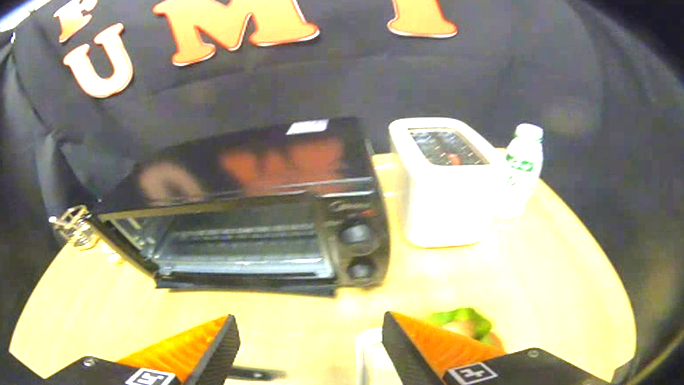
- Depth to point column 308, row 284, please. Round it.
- About 0.33m from the camera.
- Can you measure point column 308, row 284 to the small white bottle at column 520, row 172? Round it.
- Approximately 0.34m.
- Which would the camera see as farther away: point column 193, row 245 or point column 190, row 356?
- My answer is point column 193, row 245.
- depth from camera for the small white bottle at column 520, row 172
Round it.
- Around 0.36m.
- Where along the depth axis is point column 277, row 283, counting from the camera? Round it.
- Estimated at 0.34m.
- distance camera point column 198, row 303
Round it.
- Point column 198, row 303 sits about 0.35m away.
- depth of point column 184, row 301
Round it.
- About 0.35m from the camera.
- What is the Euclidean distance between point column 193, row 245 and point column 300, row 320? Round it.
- It's about 0.22m.
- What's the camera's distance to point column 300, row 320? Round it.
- I'd estimate 0.31m.
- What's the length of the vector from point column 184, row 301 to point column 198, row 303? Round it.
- Around 0.03m.
